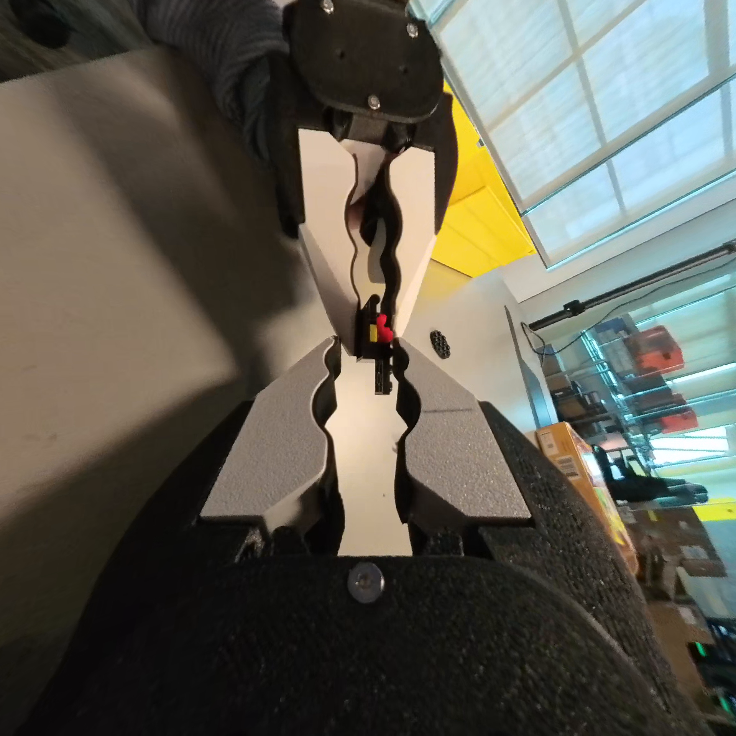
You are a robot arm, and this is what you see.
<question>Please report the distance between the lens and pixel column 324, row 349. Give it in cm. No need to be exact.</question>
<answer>12 cm.</answer>
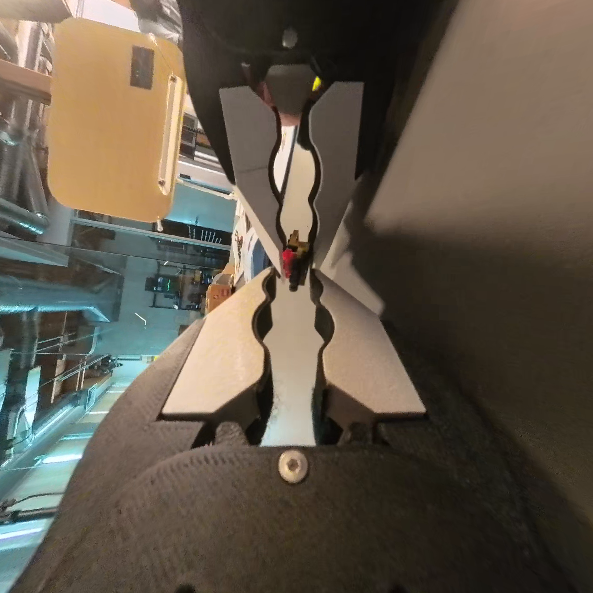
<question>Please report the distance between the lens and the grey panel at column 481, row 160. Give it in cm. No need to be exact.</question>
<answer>9 cm.</answer>
